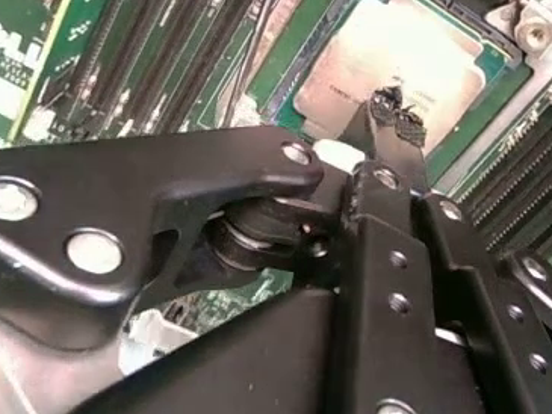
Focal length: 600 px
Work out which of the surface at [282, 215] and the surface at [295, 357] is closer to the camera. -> surface at [295, 357]
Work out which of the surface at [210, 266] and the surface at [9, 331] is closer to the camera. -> surface at [9, 331]
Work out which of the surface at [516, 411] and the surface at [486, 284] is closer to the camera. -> surface at [516, 411]
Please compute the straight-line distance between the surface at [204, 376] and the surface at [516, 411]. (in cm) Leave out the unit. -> 4.0
